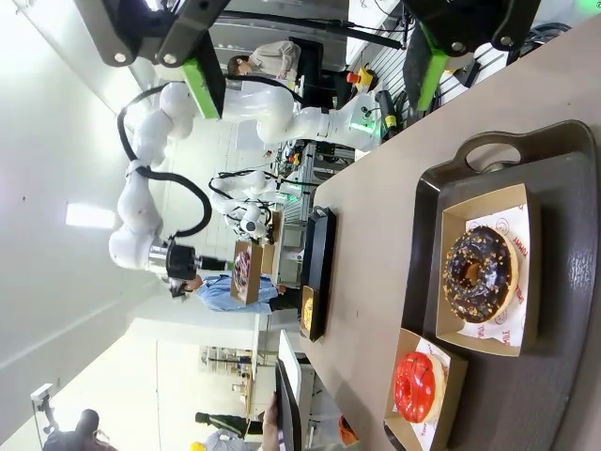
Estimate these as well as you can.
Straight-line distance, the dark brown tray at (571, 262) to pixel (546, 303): four centimetres.
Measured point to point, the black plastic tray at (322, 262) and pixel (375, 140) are forty-five centimetres apart.
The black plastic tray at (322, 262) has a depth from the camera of ninety-six centimetres.
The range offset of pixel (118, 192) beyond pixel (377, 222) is two hundred ninety-two centimetres.
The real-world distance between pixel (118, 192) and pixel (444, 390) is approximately four hundred seven centimetres.
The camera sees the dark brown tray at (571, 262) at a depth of twenty-two centimetres.
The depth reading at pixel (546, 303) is twenty-four centimetres.
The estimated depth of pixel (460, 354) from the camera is thirty-four centimetres.
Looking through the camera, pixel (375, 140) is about one hundred ten centimetres away.
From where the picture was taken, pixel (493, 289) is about twenty-seven centimetres away.
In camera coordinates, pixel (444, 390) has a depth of thirty centimetres.
